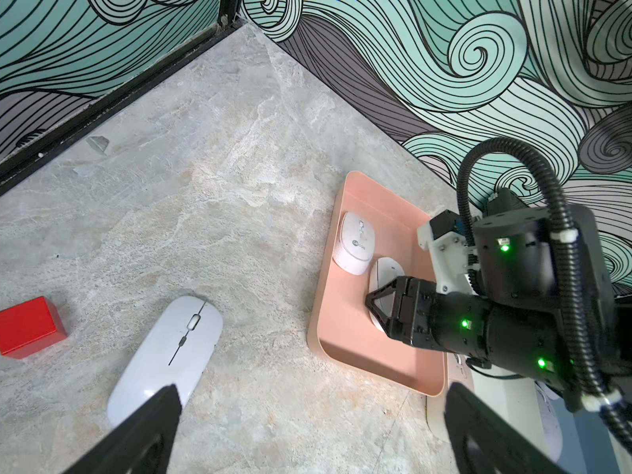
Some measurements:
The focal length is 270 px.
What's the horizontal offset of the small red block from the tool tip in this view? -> 20.6 centimetres left.
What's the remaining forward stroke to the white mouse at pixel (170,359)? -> 9.7 centimetres.
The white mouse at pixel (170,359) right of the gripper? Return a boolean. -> False
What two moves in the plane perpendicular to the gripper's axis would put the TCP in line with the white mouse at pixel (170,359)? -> 12.0 centimetres left, 9.8 centimetres down.
